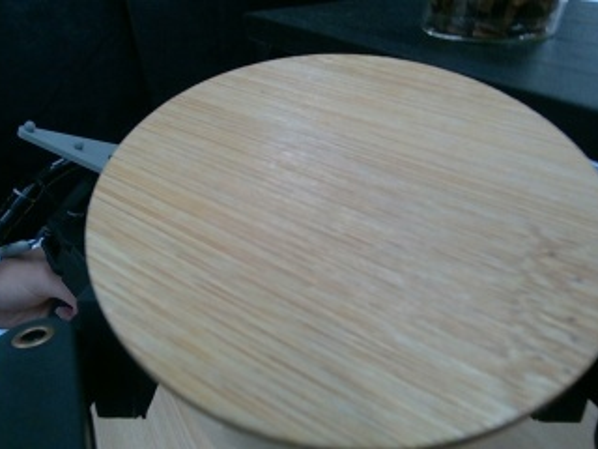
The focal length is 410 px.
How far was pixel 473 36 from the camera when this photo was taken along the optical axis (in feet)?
0.630

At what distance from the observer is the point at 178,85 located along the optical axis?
1150 millimetres

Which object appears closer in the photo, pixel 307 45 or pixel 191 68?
pixel 307 45

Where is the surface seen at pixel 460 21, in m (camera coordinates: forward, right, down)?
(0.193, 0.076, -0.095)

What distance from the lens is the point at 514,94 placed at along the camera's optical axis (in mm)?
141

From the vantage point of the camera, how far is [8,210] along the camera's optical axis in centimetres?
28.3

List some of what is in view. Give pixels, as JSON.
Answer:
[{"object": "round lid", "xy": [357, 244]}]

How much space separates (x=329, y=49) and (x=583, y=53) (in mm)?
114

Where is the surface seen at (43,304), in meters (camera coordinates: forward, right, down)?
(0.304, -0.197, 0.061)

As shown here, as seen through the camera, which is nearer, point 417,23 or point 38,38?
point 417,23

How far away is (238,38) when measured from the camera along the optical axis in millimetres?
1163

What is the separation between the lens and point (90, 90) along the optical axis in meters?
1.021

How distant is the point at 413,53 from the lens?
18.0cm

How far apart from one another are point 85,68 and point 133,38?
0.146m

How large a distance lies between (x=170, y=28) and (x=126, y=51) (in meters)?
0.133

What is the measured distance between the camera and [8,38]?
86.2 centimetres

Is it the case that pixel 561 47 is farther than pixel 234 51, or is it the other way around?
pixel 234 51

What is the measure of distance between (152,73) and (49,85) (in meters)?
0.259
